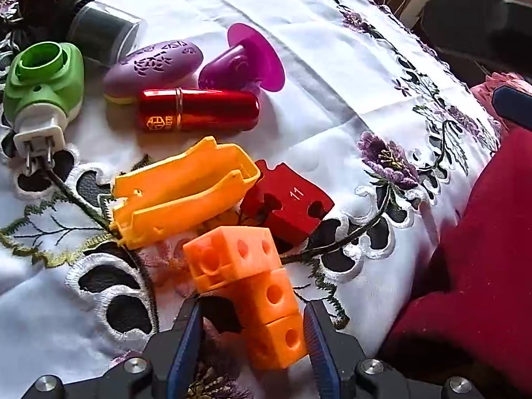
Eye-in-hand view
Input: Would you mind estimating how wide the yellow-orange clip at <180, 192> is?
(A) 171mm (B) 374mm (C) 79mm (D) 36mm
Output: D
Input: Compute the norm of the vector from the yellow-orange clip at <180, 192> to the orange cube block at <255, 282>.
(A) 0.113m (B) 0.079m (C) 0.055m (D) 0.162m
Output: C
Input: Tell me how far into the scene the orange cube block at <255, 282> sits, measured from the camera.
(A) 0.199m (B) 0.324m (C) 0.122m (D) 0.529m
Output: C
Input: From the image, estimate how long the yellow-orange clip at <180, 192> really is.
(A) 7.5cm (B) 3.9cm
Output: A
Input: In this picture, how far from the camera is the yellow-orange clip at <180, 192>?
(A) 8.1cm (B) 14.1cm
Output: B
